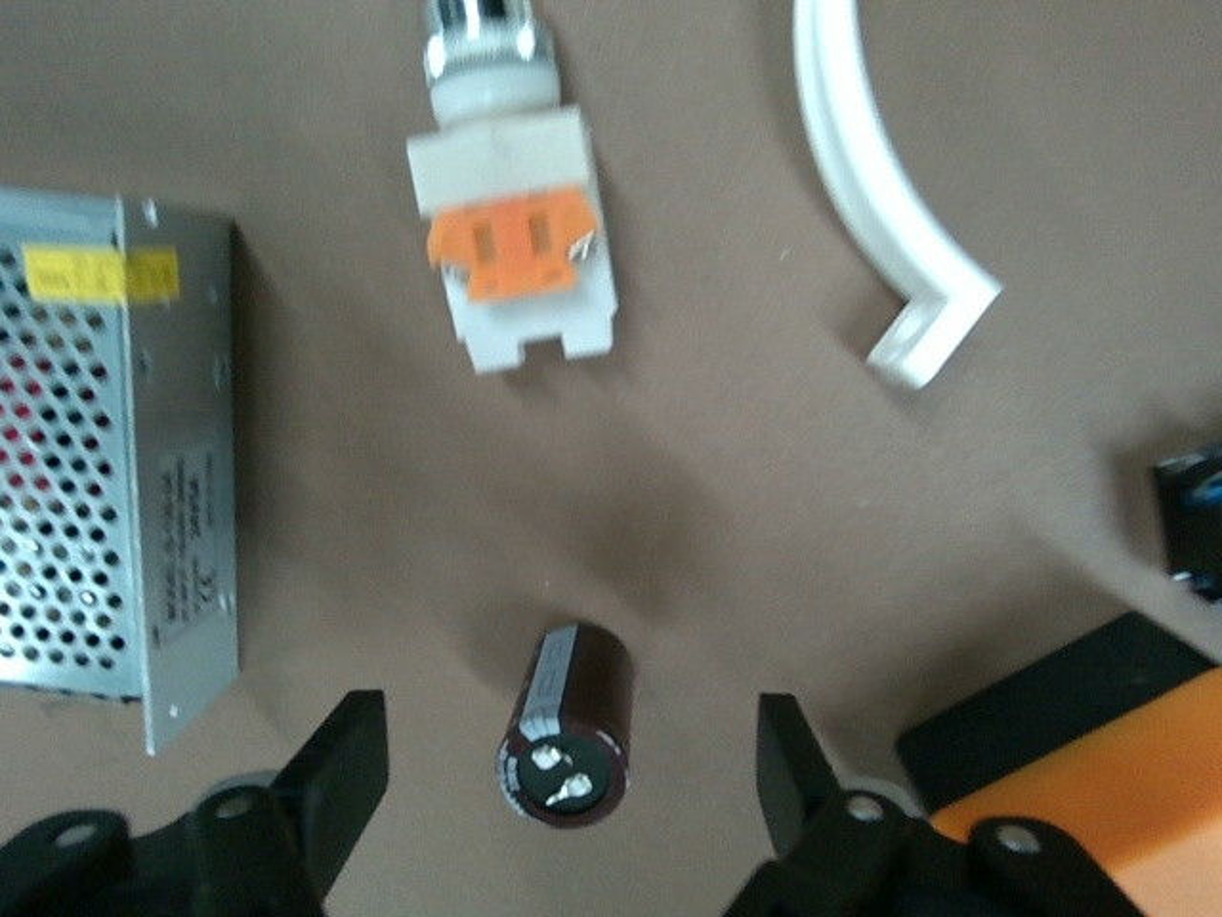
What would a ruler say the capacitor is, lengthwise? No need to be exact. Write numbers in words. two inches
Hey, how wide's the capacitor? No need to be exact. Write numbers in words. one inch
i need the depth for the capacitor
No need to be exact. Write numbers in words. six inches
